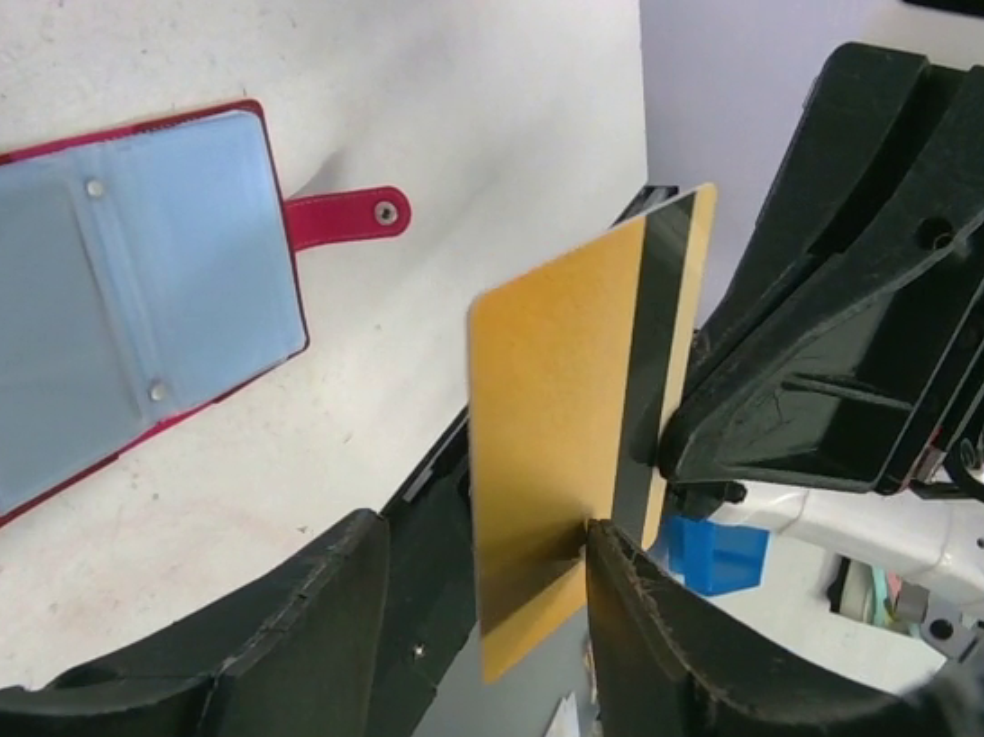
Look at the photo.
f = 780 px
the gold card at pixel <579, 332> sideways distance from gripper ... 1.5 centimeters right.
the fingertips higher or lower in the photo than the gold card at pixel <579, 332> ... Lower.
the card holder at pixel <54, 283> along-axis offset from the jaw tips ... 10.5 centimeters.
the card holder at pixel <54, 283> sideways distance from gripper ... 13.6 centimeters left.
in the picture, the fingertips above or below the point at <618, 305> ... Below.
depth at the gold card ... 11.6 centimeters.
